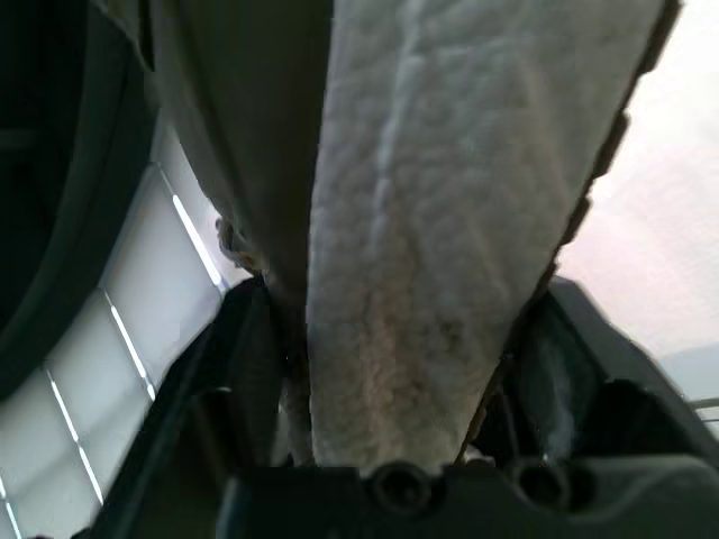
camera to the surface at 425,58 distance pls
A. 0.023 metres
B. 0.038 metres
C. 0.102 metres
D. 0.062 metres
D. 0.062 metres
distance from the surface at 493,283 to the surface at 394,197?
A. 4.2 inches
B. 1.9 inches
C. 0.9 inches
C. 0.9 inches
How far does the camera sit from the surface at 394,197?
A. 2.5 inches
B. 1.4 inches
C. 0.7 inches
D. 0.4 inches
A. 2.5 inches
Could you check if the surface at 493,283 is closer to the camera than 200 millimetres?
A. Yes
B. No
A. Yes
